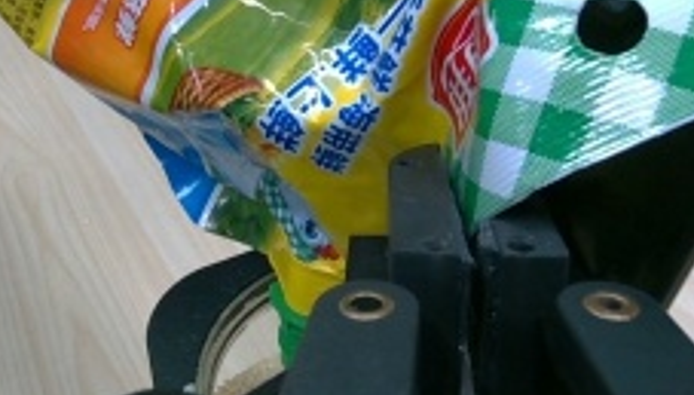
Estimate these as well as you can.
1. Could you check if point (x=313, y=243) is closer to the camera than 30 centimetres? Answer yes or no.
yes
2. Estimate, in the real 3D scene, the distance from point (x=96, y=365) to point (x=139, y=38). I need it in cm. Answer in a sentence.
The straight-line distance between point (x=96, y=365) and point (x=139, y=38) is 15.2 centimetres.
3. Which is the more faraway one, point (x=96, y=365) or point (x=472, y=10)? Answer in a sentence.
For point (x=96, y=365) versus point (x=472, y=10), the deeper object is point (x=96, y=365).
